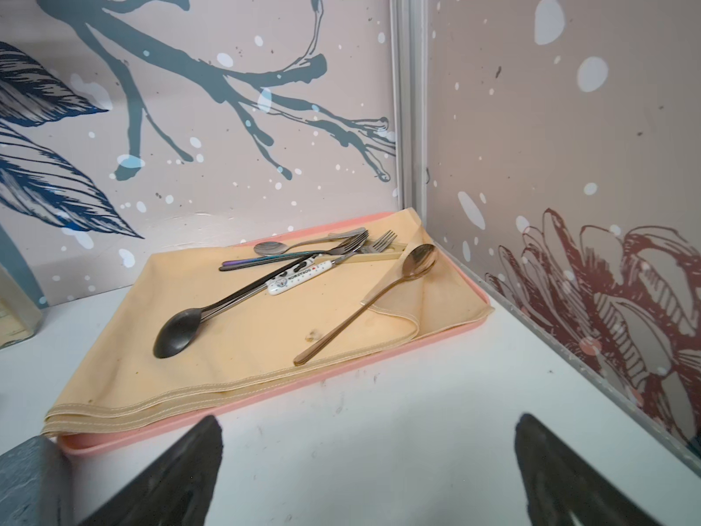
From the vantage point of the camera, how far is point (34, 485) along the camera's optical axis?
180 mm

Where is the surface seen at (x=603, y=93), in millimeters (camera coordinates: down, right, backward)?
(-131, 209, -233)

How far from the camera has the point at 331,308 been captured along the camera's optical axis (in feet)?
1.082

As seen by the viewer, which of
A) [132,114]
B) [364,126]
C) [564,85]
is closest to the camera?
[564,85]

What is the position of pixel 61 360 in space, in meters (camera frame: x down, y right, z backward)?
(0.093, -0.295, -0.315)

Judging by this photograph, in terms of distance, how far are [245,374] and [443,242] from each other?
384mm

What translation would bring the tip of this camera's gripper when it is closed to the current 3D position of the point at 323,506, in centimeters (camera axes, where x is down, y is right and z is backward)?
(9.2, -2.1, -9.1)

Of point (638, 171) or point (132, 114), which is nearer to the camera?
point (638, 171)

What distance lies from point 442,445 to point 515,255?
0.254 m

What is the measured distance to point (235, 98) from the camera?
0.442m

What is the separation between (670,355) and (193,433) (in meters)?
0.343

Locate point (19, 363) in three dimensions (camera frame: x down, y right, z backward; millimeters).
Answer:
(95, -338, -316)

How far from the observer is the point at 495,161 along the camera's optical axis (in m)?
0.366

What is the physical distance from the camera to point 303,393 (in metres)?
0.253

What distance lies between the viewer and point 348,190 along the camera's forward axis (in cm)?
55.0

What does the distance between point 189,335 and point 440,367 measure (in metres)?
0.244

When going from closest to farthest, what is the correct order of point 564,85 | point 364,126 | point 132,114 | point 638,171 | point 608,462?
point 608,462 → point 638,171 → point 564,85 → point 132,114 → point 364,126

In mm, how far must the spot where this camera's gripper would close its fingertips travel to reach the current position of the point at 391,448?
137

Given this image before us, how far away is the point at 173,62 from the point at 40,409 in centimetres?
39.5

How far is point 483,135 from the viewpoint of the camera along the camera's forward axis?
372mm

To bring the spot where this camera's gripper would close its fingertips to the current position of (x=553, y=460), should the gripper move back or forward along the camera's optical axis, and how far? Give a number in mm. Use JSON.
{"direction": "back", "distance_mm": 24}

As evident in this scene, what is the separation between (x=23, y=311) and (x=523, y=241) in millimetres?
590

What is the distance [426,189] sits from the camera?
21.02 inches

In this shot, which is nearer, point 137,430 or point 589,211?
point 137,430

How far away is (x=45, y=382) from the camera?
29.2 cm

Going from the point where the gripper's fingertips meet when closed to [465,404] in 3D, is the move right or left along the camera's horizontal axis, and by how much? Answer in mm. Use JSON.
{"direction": "right", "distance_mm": 87}
